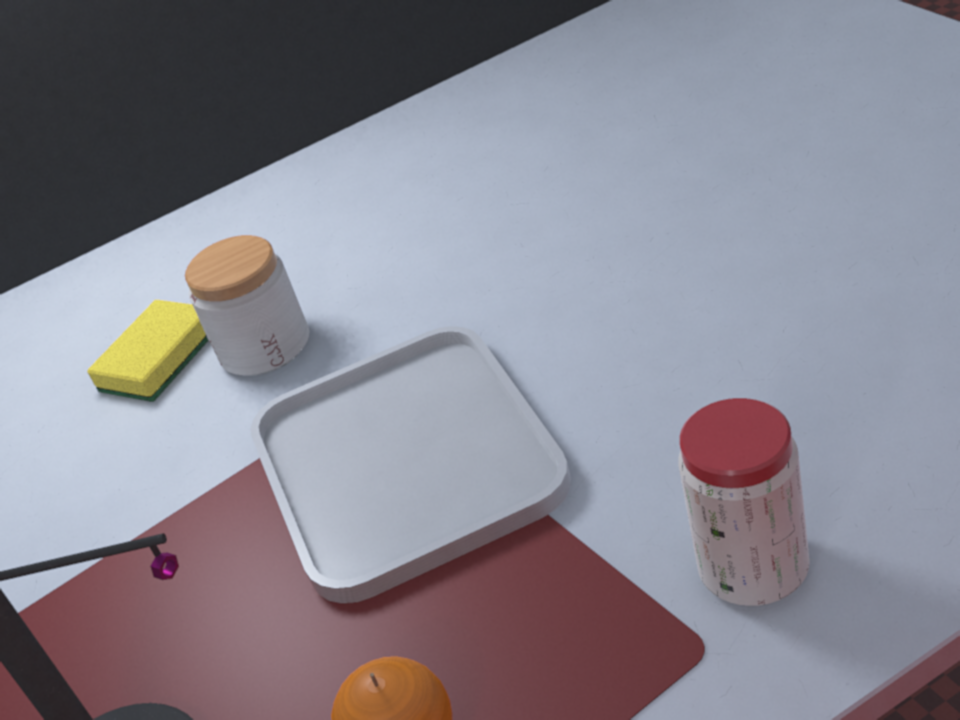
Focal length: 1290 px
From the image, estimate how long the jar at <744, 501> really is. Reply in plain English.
Looks like 0.133 meters.
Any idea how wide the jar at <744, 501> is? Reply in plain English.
It measures about 0.069 meters.
